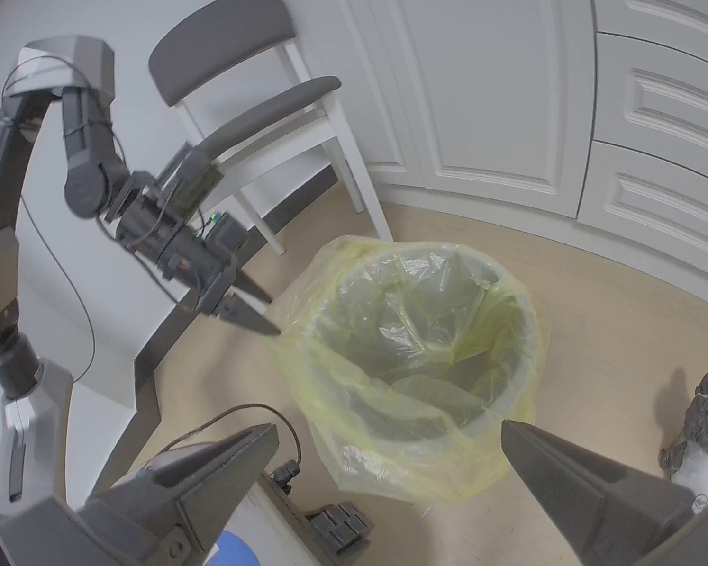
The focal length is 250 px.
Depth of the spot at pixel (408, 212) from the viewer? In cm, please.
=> about 76.5 centimetres
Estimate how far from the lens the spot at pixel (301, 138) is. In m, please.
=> about 0.367 metres
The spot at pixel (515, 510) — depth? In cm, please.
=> about 20.8 centimetres
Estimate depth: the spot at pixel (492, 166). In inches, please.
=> about 18.2 inches
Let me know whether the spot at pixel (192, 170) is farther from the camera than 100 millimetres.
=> yes
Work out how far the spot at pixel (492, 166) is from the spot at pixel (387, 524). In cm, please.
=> about 70.9 centimetres
